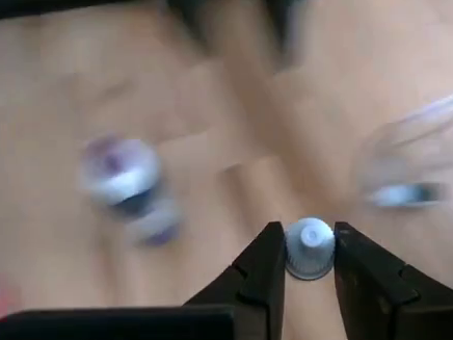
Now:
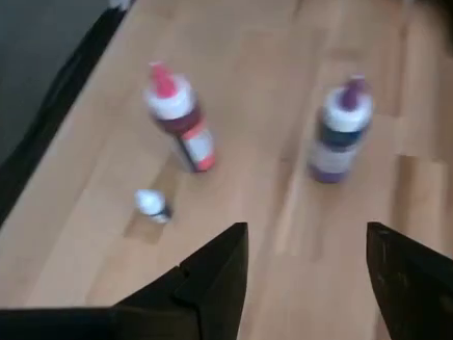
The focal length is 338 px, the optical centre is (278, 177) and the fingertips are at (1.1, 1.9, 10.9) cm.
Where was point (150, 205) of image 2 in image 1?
out of view
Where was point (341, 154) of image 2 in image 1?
[154, 213]
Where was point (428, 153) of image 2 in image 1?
[250, 154]
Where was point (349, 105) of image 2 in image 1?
[118, 166]
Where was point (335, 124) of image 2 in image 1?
[116, 195]
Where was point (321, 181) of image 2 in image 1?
[156, 244]
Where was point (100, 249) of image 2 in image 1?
out of view
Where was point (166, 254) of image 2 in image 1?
out of view
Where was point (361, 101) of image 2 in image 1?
[129, 155]
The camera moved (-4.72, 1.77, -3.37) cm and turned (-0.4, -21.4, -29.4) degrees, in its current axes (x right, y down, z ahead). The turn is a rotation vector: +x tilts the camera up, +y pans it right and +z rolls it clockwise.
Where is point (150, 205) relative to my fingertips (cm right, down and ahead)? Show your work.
In image 1: out of view, so can't triangulate
Depth by eye ≈ 25.0 cm
Right of the camera = (x - centre x) × depth / focal length = (150 - 278) × 25.0 / 338 = -9.5 cm
Down from the camera = (y - centre y) × depth / focal length = (205 - 177) × 25.0 / 338 = 2.1 cm
Offset = (right, down, depth) - fingertips = (-9.5, 2.1, 25.0) - (1.1, 1.9, 10.9) = (-10.6, 0.2, 14.1) cm
Would the fingertips close on that exact spot? no
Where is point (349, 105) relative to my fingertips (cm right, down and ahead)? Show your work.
In image 1: (118, 166)
Lens distortion: small
With the camera's turn undone = (118, 166) rotated by (0.4, 21.4, 29.4) degrees = (273, 125)
Disparity in x = 273 - 349 = -76 px
Pixels from centre = 273 - 278 = -5 px
Depth = (focal length × move right - pixels from centre × move ahead) / disparity = (338 × (-4.72) - (-5) × (-3.37)) / (-76) = (-1595.36 - 16.85) / (-76) = -1612.21 / (-76) = 21.2 cm
Right of the camera = (x - centre x) × depth / focal length = (349 - 278) × 21.2 / 338 = 4.5 cm
Down from the camera = (y - centre y) × depth / focal length = (105 - 177) × 21.2 / 338 = -4.5 cm
Offset = (right, down, depth) - fingertips = (4.5, -4.5, 21.2) - (1.1, 1.9, 10.9) = (3.4, -6.4, 10.3) cm
Would the fingertips close on that exact spot? no
